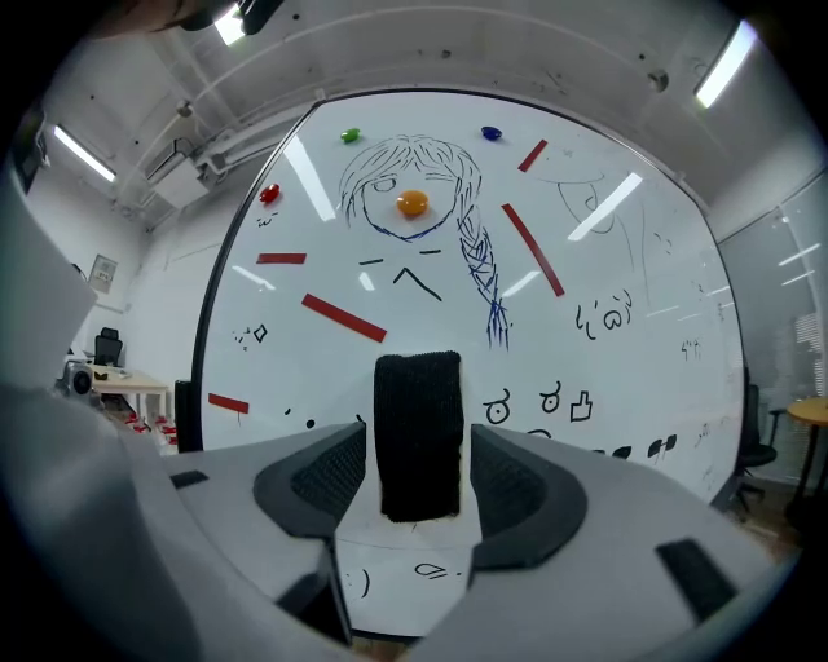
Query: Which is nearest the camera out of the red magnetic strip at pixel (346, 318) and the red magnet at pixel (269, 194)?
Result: the red magnetic strip
